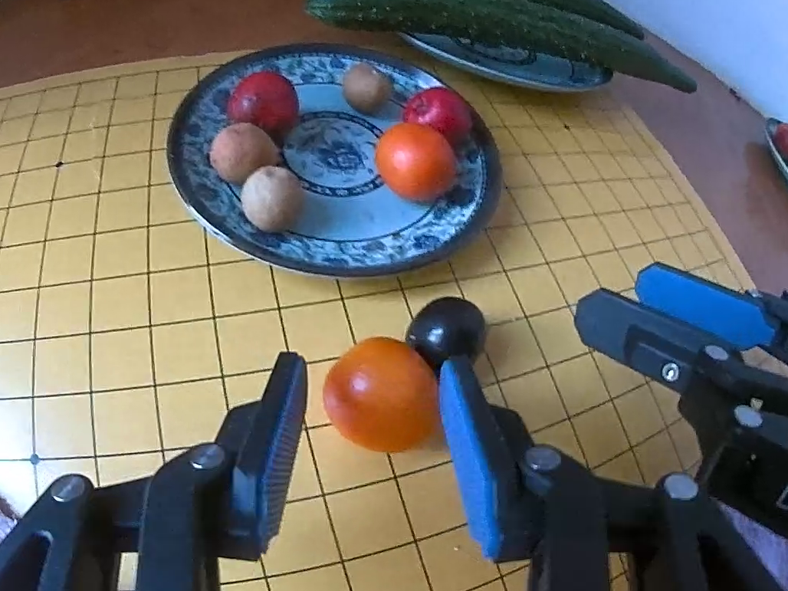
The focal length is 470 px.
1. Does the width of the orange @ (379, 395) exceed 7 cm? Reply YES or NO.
NO
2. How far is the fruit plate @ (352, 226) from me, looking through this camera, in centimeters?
It's about 18.7 cm away.
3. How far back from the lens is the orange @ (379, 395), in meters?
About 0.123 m from the camera.
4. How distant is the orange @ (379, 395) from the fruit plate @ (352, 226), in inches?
I get 3.2 in.
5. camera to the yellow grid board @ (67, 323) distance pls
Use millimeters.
Its depth is about 144 mm.
